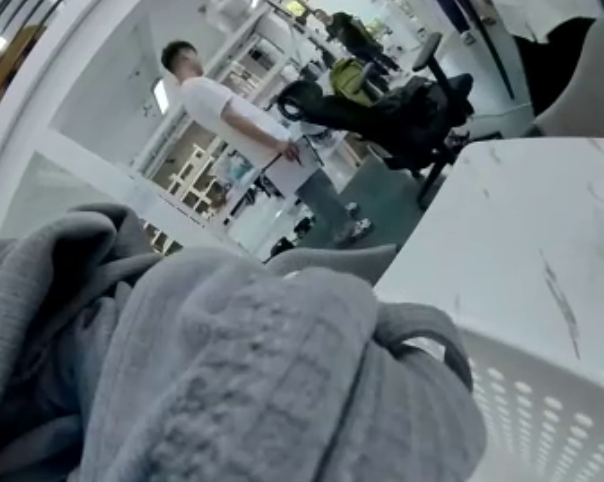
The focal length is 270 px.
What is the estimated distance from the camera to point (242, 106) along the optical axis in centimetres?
152.2

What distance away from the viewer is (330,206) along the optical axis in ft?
6.53

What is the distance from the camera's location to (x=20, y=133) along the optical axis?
4.875ft

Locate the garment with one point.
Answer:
[228, 439]

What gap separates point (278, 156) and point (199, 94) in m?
0.56

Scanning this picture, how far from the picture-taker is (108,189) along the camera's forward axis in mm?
1882

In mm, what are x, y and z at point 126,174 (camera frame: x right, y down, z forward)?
(-1362, -622, 1947)

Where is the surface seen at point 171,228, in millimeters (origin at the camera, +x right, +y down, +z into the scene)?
(-1073, -148, 2139)

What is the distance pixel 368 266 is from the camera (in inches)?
30.90

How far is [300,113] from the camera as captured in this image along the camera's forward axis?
1.37m

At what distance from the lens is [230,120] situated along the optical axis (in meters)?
1.50

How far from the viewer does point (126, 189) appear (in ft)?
6.38
